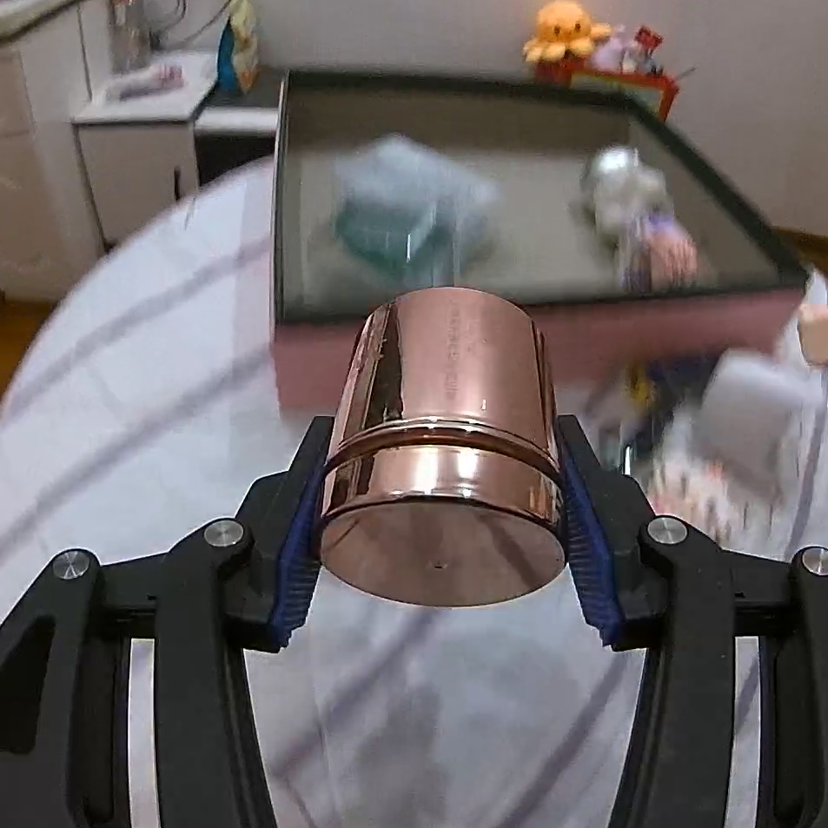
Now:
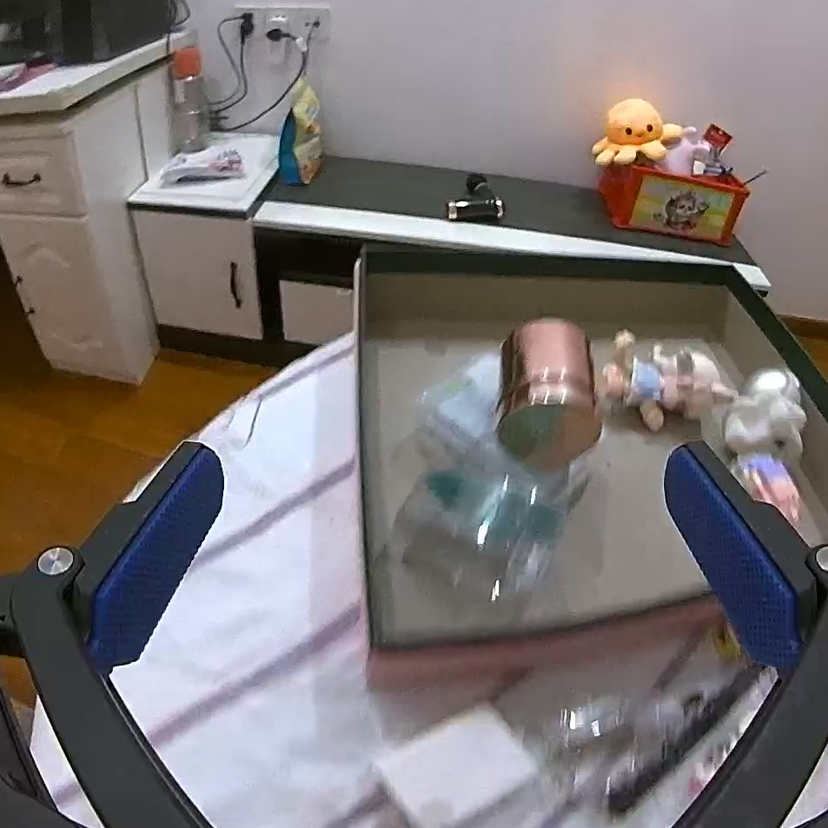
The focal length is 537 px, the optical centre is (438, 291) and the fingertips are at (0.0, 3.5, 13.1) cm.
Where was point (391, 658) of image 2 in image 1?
[298, 337]
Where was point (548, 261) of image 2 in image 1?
[464, 83]
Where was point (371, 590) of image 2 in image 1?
[278, 275]
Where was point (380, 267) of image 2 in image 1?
[303, 86]
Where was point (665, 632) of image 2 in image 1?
[578, 370]
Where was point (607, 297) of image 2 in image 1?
[519, 117]
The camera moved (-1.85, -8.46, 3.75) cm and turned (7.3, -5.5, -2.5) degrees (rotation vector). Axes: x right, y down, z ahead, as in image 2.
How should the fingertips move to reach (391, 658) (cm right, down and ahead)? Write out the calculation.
Same point in image 1: (298, 337)
Lens distortion: too large to triangulate
Depth by eye: about 14.7 cm
Right of the camera: about -1.5 cm
Down from the camera: about 12.1 cm
Offset = (right, down, depth) - fingertips = (-1.5, 12.1, 14.7) - (0.0, 3.5, 13.1) = (-1.5, 8.6, 1.6) cm
Between the fingers? no
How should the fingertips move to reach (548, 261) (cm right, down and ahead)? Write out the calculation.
Same point in image 1: (464, 83)
Lens distortion: too large to triangulate
Depth by eye: about 34.2 cm
Right of the camera: about 7.2 cm
Down from the camera: about -2.0 cm
Offset = (right, down, depth) - fingertips = (7.2, -2.0, 34.2) - (0.0, 3.5, 13.1) = (7.2, -5.5, 21.1) cm
Between the fingers? no
